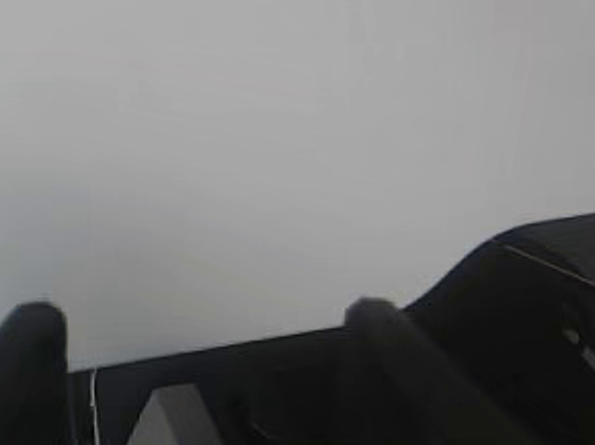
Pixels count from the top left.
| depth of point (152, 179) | 33.4 centimeters |
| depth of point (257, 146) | 34.3 centimeters |
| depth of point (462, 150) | 36.1 centimeters |
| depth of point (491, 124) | 36.3 centimeters |
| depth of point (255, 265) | 34.5 centimeters |
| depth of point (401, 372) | 10.2 centimeters |
